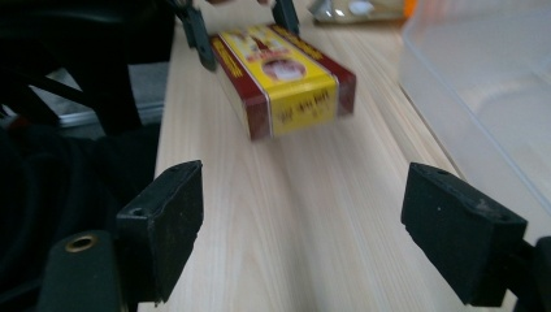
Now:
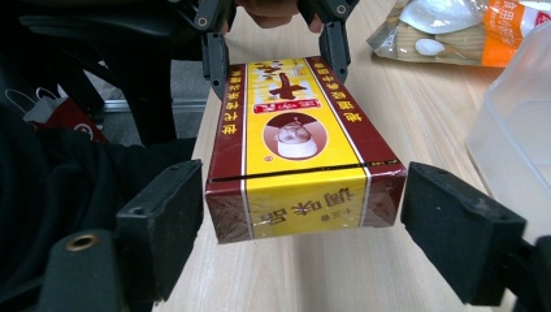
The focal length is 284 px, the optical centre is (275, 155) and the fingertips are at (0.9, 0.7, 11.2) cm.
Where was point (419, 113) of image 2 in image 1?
[358, 62]
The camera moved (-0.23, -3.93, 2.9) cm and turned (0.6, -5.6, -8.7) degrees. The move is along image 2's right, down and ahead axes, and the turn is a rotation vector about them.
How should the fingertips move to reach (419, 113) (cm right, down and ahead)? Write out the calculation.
Same point in image 1: (358, 62)
Lens distortion: small
Without the rotation = (358, 62) rotated by (-0.6, 5.6, 8.7) degrees = (402, 78)
Parallax in y = 78 - 113 = -35 px
Pixels from centre = 78 - 155 = -77 px
Depth = (focal length × move down - pixels from centre × move ahead) / parallax = (284 × (-3.93) - (-77) × 2.9) / (-35) = (-1116.12 - (-223.3)) / (-35) = -892.82 / (-35) = 25.5 cm
Right of the camera = (x - centre x) × depth / focal length = (419 - 275) × 25.5 / 284 = 12.9 cm
Down from the camera = (y - centre y) × depth / focal length = (113 - 155) × 25.5 / 284 = -3.8 cm
Offset = (right, down, depth) - fingertips = (12.9, -3.8, 25.5) - (0.9, 0.7, 11.2) = (12.0, -4.5, 14.3) cm
If I closed now, would that point be between the fingertips? no
